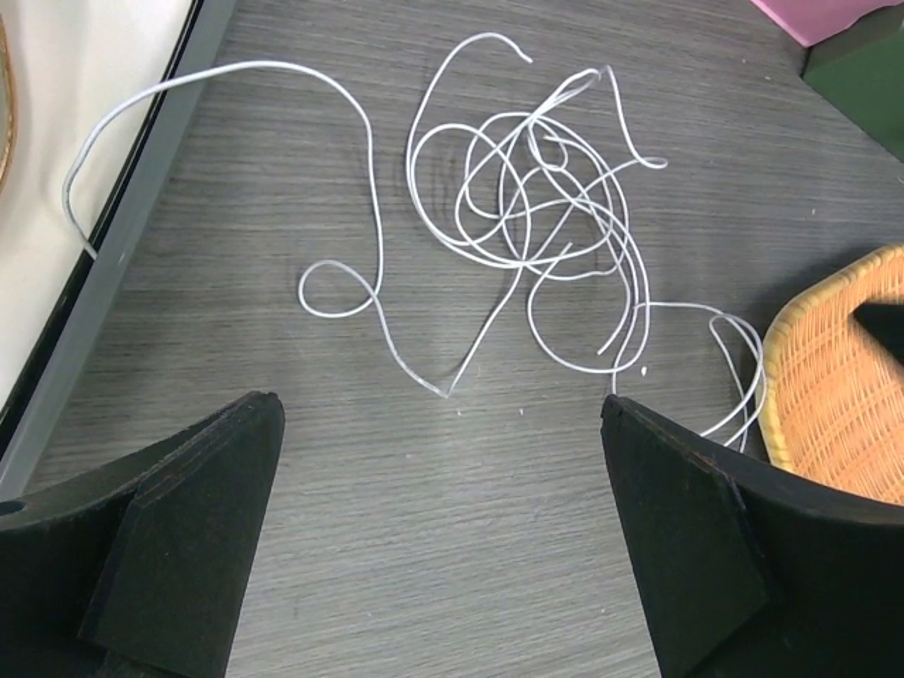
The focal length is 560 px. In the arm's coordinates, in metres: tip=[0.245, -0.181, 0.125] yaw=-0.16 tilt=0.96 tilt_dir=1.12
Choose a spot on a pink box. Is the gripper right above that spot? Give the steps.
Pink box: pixel (811, 21)
Where the gripper would land: (352, 389)
Gap right in the image ~ 0.276 m
Gap up in the image ~ 0.219 m
Image right, in the arm's axes = (cos(yaw), sin(yaw)) = (cos(-0.16), sin(-0.16)) = (0.987, -0.159)
Image up, in the arm's axes = (-sin(yaw), cos(yaw)) = (0.159, 0.987)
Move = gap right * image right + gap up * image up = 0.276 * (0.987, -0.159) + 0.219 * (0.159, 0.987) = (0.307, 0.172) m
New position = tip + move = (0.245, -0.181) + (0.307, 0.172) = (0.552, -0.009) m
Distance to move = sqrt(0.307**2 + 0.172**2) = 0.352 m
Lined up (within 0.02 m)? 0.352 >= 0.02, so no
